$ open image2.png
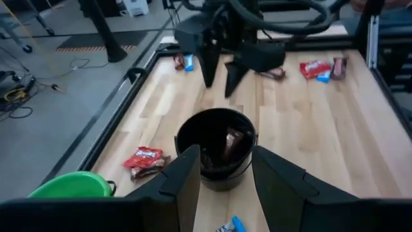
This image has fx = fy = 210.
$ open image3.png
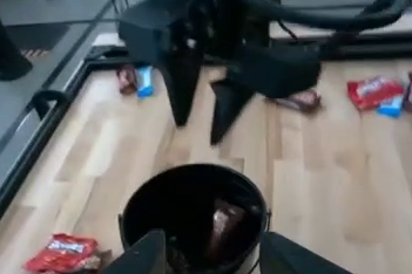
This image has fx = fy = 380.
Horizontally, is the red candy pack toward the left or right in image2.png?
Right.

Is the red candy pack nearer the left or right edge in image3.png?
Right.

